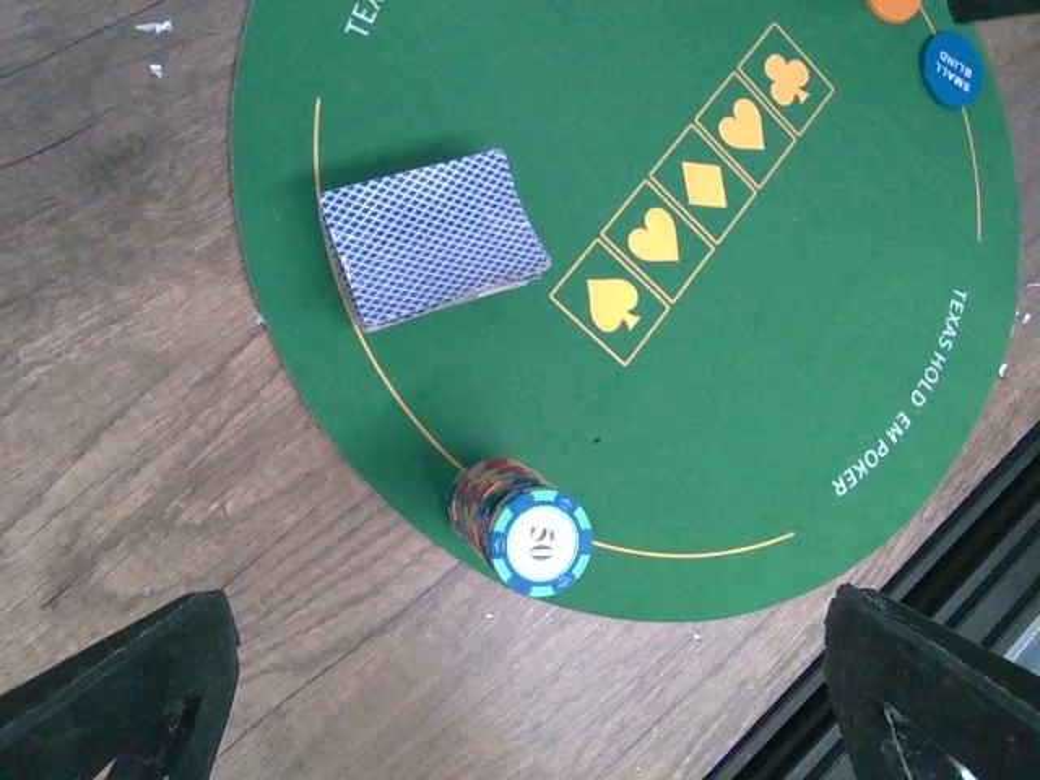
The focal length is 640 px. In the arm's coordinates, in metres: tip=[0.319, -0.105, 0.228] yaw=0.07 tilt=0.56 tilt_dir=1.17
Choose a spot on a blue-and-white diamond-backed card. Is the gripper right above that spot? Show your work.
Blue-and-white diamond-backed card: at (434, 236)
Going straight down, the gripper lands at: (407, 495)
Gap right in the picture ≈ 0.010 m
Gap up in the picture ≈ 0.117 m
Picture right, in the arm's axes = (cos(yaw), sin(yaw)) = (cos(0.07), sin(0.07)) = (0.998, 0.070)
Picture up, in the arm's axes = (-sin(yaw), cos(yaw)) = (-0.070, 0.998)
Move = gap right · picture right + gap up · picture up = 0.010 · (0.998, 0.070) + 0.117 · (-0.070, 0.998) = (0.002, 0.117) m
New position = tip + move = (0.319, -0.105) + (0.002, 0.117) = (0.321, 0.012) m
Distance to move = √(0.002² + 0.117²) = 0.117 m
Lined up (within 0.02 m)? 0.117 ≥ 0.02, so no
